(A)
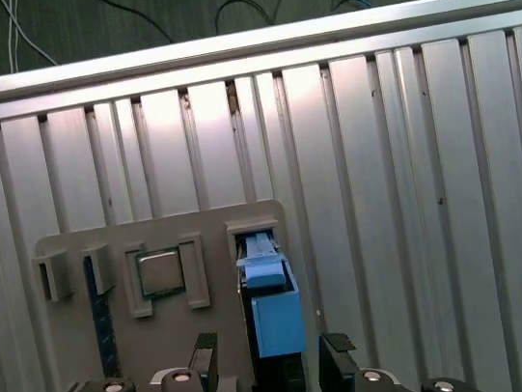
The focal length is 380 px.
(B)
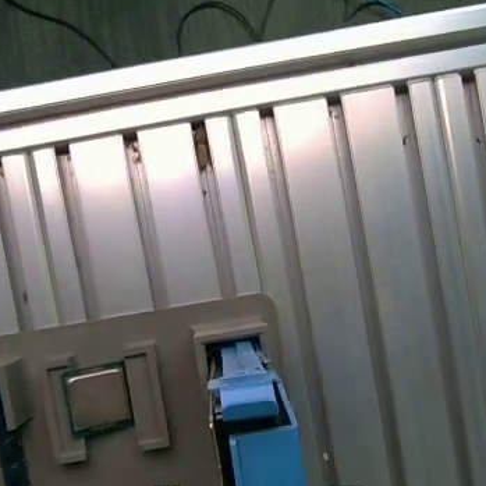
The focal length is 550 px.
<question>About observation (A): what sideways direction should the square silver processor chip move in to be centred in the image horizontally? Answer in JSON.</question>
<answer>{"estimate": "right"}</answer>
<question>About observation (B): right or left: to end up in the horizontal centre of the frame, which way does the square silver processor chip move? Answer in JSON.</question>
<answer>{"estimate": "right"}</answer>
